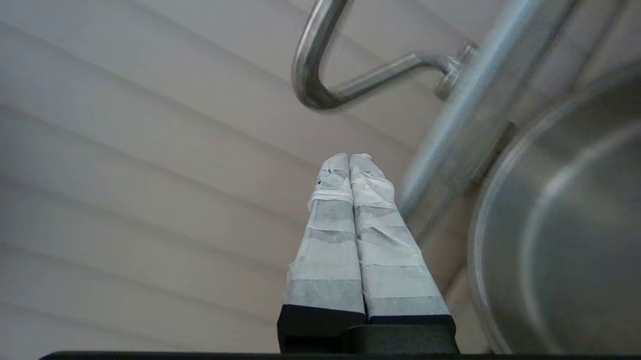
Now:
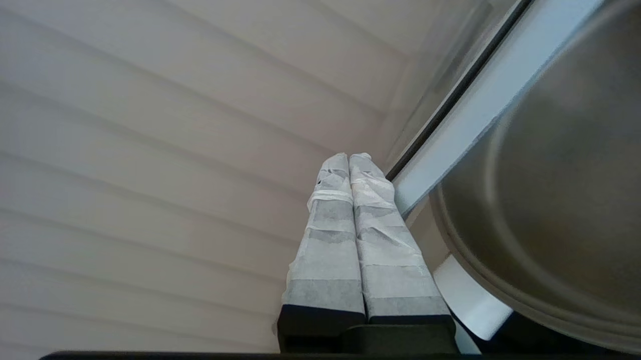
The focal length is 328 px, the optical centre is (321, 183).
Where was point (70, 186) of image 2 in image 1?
[119, 291]
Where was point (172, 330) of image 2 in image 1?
out of view
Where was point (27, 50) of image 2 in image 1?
[102, 171]
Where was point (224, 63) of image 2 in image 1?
[275, 175]
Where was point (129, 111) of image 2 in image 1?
[184, 219]
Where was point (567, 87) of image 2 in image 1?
[597, 202]
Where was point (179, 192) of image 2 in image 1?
[222, 292]
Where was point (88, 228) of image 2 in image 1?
[130, 330]
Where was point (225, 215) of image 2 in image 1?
[264, 313]
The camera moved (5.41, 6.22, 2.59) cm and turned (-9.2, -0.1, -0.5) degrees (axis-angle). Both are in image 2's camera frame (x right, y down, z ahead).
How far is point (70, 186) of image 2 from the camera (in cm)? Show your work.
Match in image 1: (119, 291)
Lens distortion: small
Without the rotation = (119, 291) rotated by (9.2, 0.1, 0.5) degrees = (127, 233)
Parallax in x = 127 - 70 = 57 px
Pixels from centre = 127 - 321 = -194 px
Depth = (focal length * move right - pixels from centre * move ahead) / parallax = (328 * 5.41 - (-194) * 2.59) / 57 = (1774.48 - (-502.46)) / 57 = 2276.94 / 57 = 39.9 cm
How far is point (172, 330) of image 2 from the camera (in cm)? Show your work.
Match in image 1: out of view, so can't triangulate
Estimated depth: about 52.2 cm
